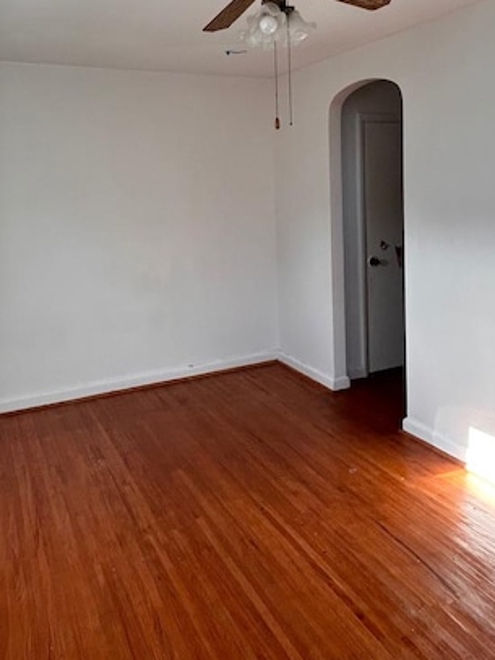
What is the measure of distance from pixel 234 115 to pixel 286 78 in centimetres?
53

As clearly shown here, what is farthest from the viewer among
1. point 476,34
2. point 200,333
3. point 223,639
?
point 200,333

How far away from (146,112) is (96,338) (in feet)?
5.88

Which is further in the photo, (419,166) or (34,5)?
(419,166)

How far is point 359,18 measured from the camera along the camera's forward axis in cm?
272

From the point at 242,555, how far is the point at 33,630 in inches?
33.1

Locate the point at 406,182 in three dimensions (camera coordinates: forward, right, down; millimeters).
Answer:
(3262, 995, -947)

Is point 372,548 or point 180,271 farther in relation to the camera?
point 180,271

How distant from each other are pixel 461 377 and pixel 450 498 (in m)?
0.65

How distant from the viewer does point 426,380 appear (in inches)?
137

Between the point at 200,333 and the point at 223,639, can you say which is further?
the point at 200,333

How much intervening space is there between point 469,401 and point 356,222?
5.35 ft

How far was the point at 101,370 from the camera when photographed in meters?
4.35

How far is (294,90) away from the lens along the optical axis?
13.3 ft

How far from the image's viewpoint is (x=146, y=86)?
3.91 metres

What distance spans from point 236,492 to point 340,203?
218cm

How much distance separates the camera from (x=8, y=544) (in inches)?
108

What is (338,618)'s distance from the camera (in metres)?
2.24

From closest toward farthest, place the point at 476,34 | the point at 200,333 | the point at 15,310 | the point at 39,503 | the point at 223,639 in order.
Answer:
the point at 223,639, the point at 476,34, the point at 39,503, the point at 15,310, the point at 200,333

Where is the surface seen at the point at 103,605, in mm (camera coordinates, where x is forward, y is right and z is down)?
(2351, -553, 1002)

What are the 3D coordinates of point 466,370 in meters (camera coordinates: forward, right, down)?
(3.16, 1.23, 0.18)

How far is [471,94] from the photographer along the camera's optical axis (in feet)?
8.80

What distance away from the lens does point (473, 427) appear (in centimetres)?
319
